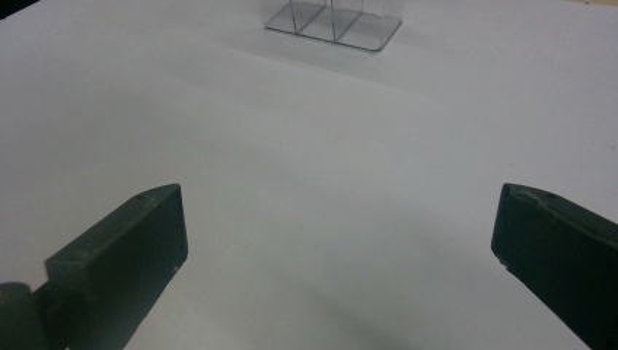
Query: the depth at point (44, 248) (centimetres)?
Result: 20.0 cm
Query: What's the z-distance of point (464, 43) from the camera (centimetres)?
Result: 26.8 cm
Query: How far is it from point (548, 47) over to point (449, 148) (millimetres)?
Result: 137 mm
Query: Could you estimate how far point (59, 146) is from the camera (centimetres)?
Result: 25.5 cm
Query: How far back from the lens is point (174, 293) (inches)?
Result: 6.8 in
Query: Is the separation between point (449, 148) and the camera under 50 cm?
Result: yes
